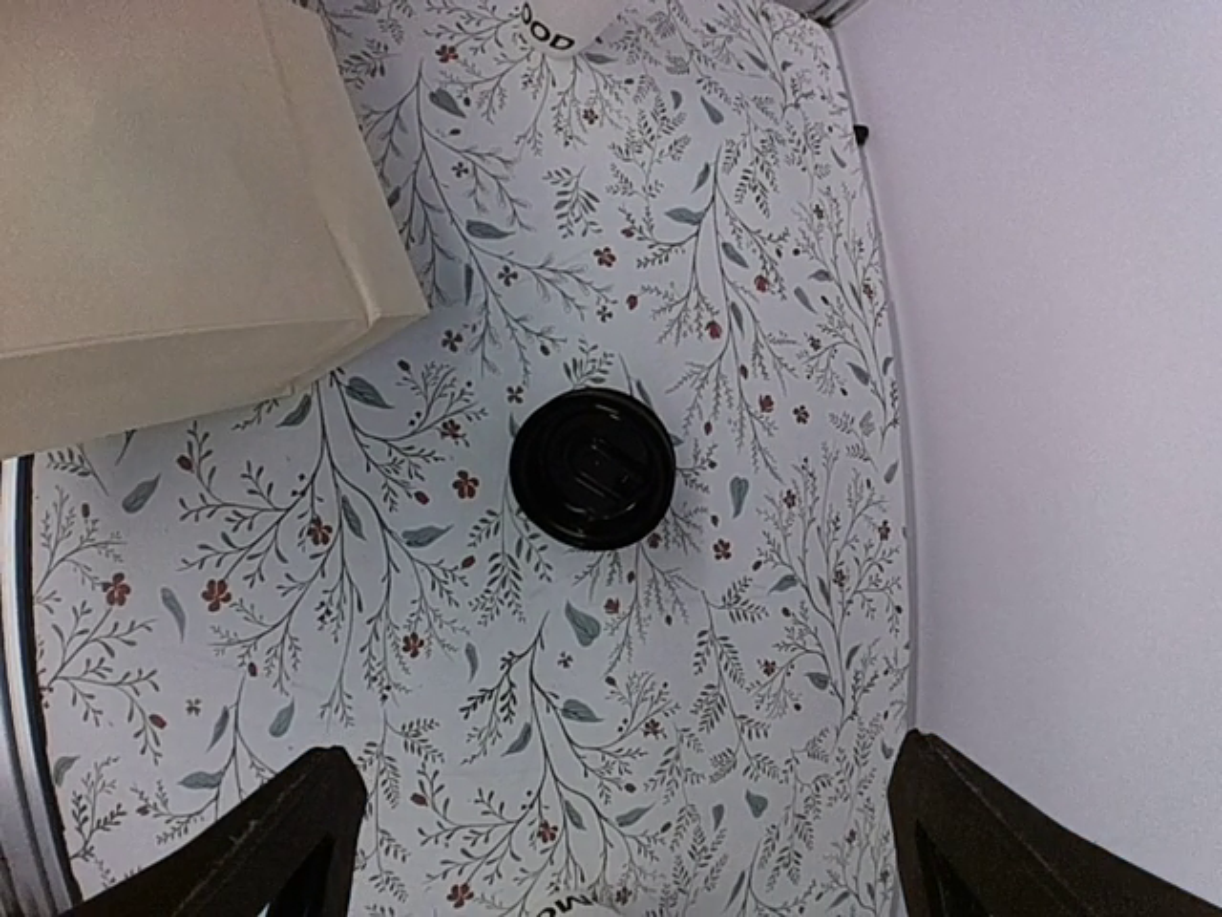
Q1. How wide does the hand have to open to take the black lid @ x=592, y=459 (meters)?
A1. ~0.089 meters.

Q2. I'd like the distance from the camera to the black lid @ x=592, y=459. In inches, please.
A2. ~14.2 inches.

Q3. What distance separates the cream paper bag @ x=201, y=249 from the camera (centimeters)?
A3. ~20.7 centimeters.

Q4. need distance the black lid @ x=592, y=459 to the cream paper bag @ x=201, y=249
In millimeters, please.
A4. ~227 millimeters.

